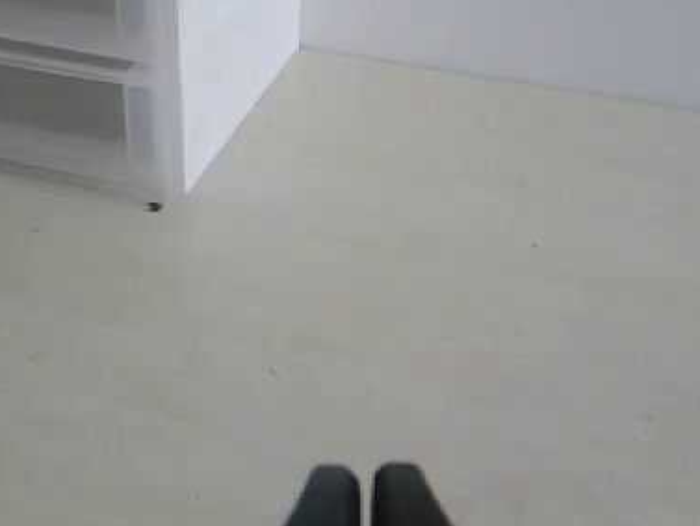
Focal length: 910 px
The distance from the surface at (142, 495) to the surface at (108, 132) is 227 mm.
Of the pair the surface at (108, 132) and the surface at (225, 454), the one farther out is the surface at (108, 132).
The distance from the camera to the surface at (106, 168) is 502 mm.
